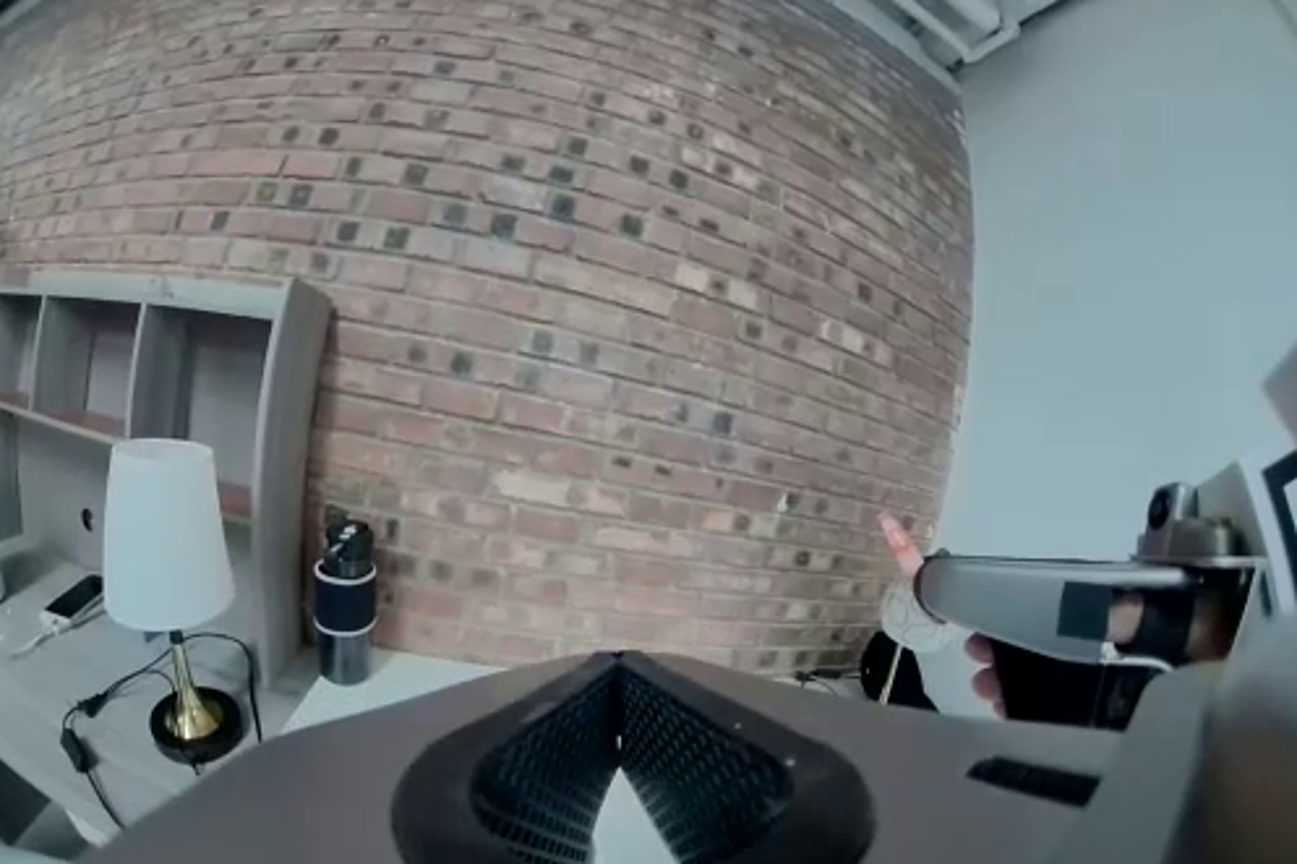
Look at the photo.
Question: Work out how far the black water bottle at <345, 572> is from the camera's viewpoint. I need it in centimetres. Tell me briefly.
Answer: The z-distance from the camera to the black water bottle at <345, 572> is 46.1 centimetres.

